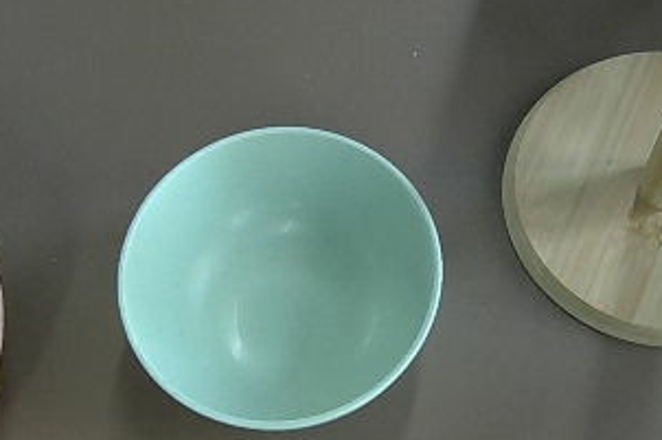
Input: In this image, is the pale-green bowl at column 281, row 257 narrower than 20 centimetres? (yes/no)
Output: Yes.
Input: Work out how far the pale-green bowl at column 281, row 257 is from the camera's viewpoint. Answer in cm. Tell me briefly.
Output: The distance from the camera to the pale-green bowl at column 281, row 257 is 46.8 centimetres.
